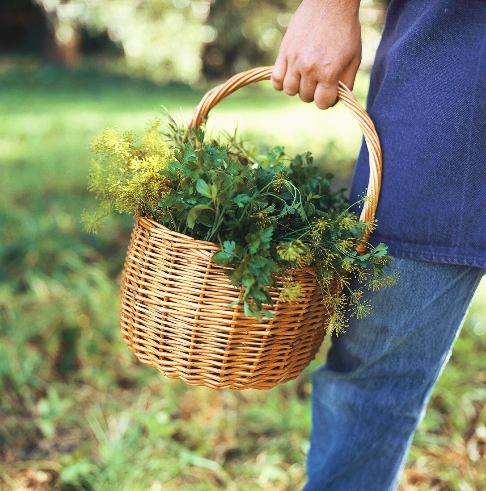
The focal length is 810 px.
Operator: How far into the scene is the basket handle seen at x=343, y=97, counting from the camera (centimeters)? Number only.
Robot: 89.9
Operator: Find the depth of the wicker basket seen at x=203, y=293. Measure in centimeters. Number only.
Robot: 82.6
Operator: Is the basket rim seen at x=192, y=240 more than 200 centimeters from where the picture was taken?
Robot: No
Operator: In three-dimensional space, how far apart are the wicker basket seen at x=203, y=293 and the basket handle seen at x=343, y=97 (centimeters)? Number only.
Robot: 27.3
